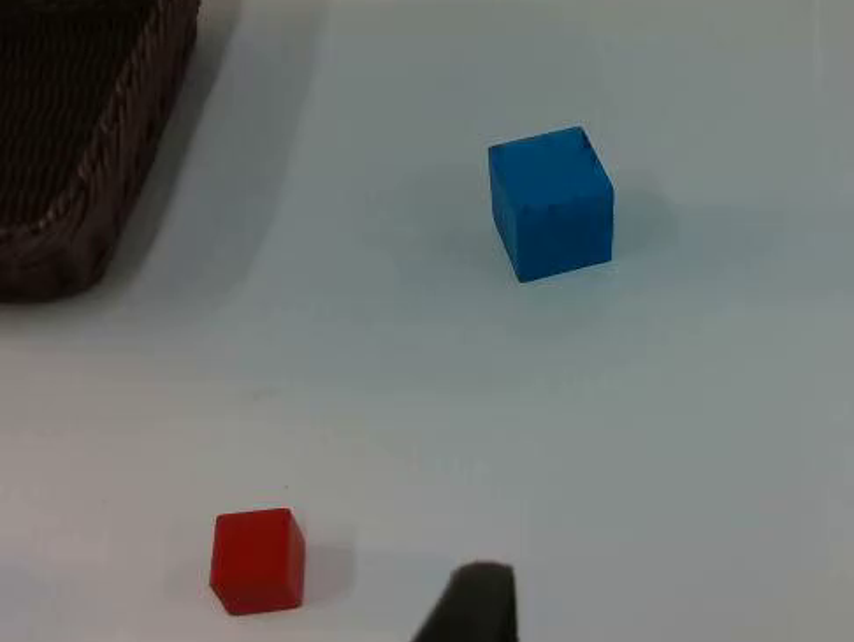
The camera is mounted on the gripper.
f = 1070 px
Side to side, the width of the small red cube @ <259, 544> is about 3.4 cm.
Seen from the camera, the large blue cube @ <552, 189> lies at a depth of 50.0 cm.
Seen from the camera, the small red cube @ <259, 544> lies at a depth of 40.5 cm.
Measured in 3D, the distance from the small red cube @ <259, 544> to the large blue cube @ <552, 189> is 20.7 cm.
